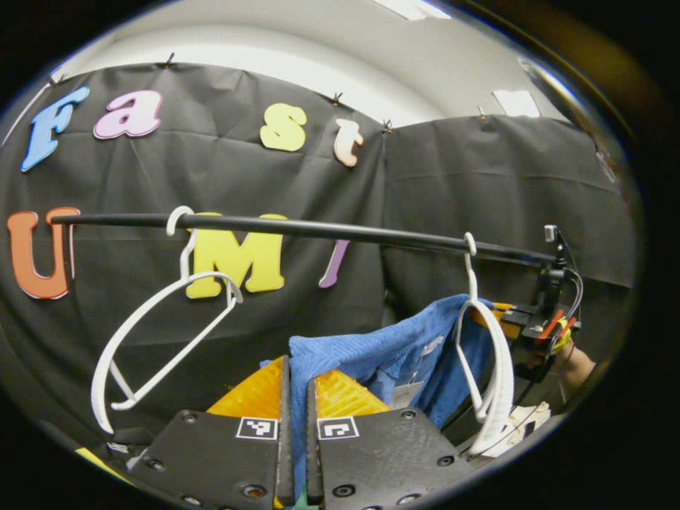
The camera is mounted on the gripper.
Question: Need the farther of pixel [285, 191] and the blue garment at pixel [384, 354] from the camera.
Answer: pixel [285, 191]

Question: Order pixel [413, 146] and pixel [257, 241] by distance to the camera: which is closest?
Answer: pixel [257, 241]

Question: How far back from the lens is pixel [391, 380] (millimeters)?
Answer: 170

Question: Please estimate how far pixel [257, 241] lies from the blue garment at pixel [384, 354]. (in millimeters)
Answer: 576

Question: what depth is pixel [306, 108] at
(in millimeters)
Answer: 704

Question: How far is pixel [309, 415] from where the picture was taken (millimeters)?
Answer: 70

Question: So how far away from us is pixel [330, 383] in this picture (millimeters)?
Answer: 102

